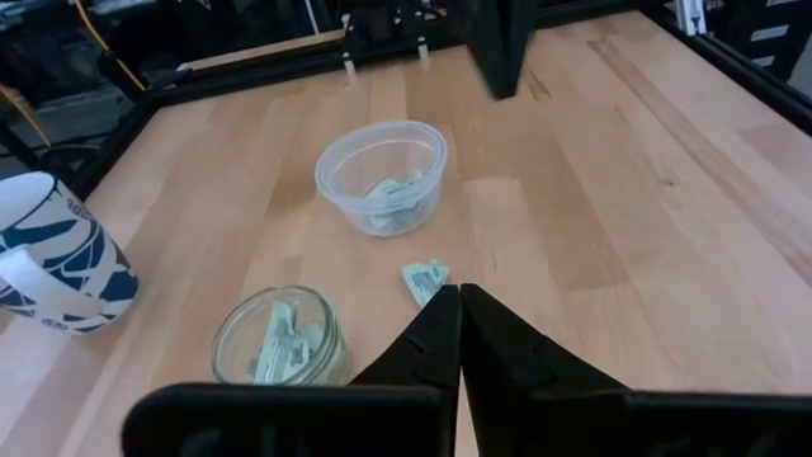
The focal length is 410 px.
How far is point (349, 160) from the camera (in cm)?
35.2
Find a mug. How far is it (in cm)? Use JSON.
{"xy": [69, 279], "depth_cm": 27.9}
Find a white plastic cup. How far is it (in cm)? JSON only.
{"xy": [396, 150], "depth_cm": 36.3}
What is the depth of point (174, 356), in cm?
28.8
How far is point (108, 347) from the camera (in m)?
0.30
